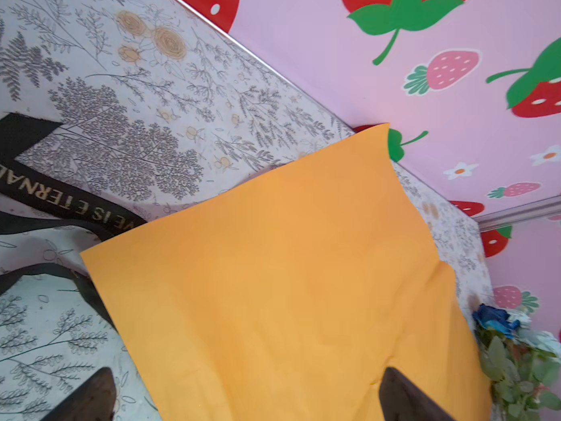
the long black ribbon at pixel x=50, y=195 observed depth	0.204 metres.
offset from gripper axis to the long black ribbon at pixel x=50, y=195	Left by 0.149 metres, up by 0.016 metres.
